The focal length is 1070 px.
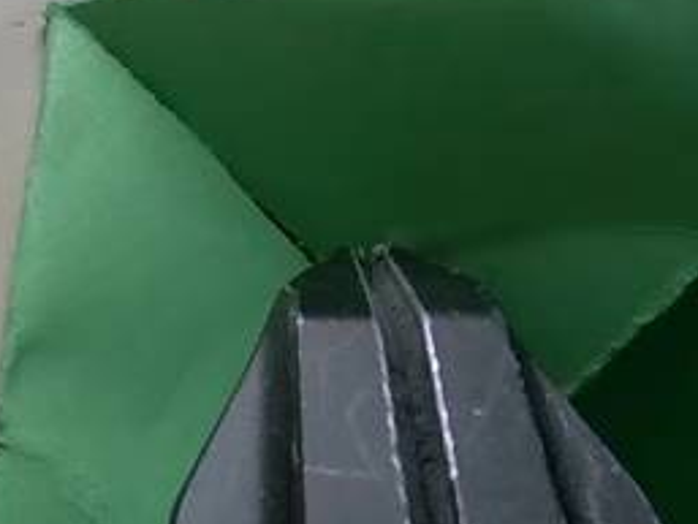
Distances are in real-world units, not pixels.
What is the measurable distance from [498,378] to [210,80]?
45 mm

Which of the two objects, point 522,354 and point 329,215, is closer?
point 522,354

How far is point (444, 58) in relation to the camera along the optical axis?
9.2 cm

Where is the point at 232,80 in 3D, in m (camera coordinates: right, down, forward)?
(-0.011, -0.017, 0.100)

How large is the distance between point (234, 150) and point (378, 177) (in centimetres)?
1.5

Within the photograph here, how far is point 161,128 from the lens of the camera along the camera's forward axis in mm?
105

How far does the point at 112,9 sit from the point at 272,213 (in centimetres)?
2.7

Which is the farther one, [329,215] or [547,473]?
[329,215]

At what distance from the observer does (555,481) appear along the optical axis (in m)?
0.066

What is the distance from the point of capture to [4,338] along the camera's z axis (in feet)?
0.319

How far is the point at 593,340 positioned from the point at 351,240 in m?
0.024

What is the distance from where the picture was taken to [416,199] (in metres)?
0.096

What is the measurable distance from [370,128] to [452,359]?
3.0 centimetres

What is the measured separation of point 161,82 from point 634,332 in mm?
51

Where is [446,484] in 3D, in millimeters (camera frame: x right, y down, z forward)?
(6, 13, 65)

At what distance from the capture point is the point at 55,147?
10.4 cm

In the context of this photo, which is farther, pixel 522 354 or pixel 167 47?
pixel 167 47

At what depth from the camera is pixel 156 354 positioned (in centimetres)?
9.2

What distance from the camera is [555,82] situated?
89mm

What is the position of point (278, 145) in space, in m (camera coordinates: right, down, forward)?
(-0.007, -0.011, 0.100)

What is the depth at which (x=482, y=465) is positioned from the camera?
0.215 ft
